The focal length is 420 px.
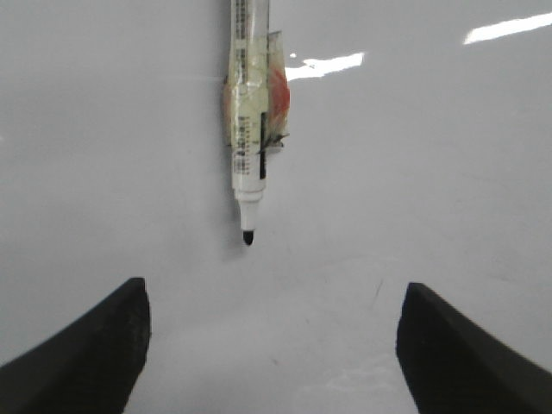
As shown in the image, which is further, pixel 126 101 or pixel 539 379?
pixel 126 101

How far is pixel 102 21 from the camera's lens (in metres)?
0.177

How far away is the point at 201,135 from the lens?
19.4cm

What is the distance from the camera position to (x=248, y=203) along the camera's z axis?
184 mm

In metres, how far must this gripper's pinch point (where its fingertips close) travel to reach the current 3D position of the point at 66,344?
0.053

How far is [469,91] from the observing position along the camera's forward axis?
210mm

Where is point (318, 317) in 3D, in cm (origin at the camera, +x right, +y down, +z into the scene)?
(2.2, 6.7, 22.2)

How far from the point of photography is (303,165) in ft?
0.670

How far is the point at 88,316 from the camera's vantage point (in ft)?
0.295

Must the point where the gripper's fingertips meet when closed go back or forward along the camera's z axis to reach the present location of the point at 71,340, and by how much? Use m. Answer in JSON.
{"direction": "back", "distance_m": 0.035}

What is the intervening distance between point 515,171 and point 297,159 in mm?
116

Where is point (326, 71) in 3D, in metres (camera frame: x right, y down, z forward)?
(0.023, -0.055, 0.197)

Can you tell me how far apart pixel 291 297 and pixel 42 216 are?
122 mm

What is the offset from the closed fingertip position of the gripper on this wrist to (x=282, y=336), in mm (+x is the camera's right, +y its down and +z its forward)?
(4, 43, 105)

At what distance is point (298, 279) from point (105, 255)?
9.3 cm

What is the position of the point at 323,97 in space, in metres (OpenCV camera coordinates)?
(0.022, -0.043, 0.199)

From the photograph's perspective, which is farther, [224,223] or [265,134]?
[224,223]

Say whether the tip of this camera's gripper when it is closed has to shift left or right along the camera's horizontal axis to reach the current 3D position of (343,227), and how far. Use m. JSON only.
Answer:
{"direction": "right", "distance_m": 0.034}

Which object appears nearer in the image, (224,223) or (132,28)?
(132,28)

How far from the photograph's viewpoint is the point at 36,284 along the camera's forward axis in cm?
19.5

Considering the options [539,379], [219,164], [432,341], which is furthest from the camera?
[219,164]

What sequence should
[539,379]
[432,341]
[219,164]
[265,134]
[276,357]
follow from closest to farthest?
1. [539,379]
2. [432,341]
3. [265,134]
4. [219,164]
5. [276,357]

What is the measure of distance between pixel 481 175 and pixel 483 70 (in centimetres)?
5.3

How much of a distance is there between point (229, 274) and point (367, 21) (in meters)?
0.135

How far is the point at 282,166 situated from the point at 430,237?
0.089 meters

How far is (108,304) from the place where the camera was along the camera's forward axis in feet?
0.312

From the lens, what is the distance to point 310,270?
21.6 cm
